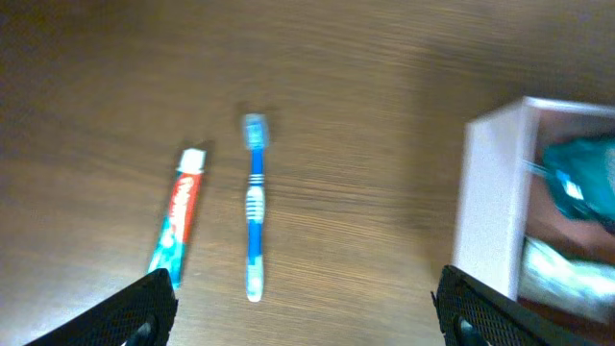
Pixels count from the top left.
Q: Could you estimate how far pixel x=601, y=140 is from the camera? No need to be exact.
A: approximately 26 centimetres
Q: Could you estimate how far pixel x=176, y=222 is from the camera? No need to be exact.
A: approximately 31 centimetres
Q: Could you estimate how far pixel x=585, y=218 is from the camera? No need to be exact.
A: approximately 29 centimetres
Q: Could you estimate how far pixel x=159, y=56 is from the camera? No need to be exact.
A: approximately 34 centimetres
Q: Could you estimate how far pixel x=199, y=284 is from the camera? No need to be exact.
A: approximately 32 centimetres
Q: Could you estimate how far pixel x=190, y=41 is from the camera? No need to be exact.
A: approximately 34 centimetres
